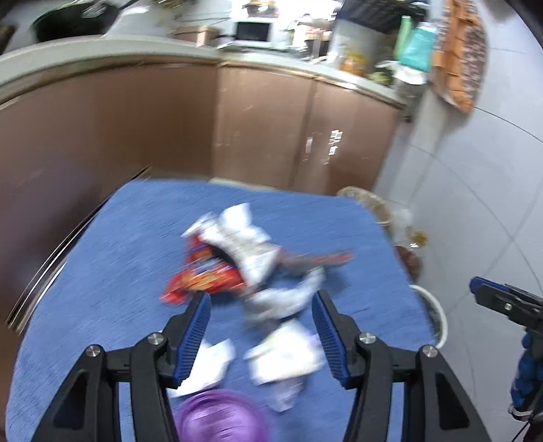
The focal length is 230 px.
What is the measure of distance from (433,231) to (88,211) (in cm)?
114.3

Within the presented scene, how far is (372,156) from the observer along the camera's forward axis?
1.074 meters

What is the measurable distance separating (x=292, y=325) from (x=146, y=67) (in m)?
0.653

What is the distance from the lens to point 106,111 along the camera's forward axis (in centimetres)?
35.3

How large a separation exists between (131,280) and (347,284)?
31.5 centimetres

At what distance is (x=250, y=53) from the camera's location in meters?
0.844

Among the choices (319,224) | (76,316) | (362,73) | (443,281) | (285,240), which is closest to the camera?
(76,316)

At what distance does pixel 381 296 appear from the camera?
31.1 cm

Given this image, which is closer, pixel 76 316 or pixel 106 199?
pixel 76 316

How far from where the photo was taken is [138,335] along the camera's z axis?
200 mm

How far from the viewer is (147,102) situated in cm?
49.4

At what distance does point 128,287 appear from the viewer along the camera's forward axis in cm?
24.5

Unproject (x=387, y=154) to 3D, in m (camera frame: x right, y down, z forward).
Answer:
(0.614, -0.358, 1.044)

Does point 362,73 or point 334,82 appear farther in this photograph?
point 362,73

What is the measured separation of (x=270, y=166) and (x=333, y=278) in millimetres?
951

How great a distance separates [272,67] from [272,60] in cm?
3.5

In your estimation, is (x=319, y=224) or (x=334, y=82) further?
(x=334, y=82)

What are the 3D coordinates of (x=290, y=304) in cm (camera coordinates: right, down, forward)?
(2.2, 9.4, 24.3)

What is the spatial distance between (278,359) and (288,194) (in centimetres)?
36.2

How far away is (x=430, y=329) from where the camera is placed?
26.7 cm

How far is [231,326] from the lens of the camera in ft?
0.787

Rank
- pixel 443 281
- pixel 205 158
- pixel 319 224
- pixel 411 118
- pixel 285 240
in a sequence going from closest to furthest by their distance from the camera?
pixel 285 240
pixel 319 224
pixel 443 281
pixel 411 118
pixel 205 158

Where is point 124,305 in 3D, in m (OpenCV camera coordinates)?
(-0.184, 0.103, 0.224)
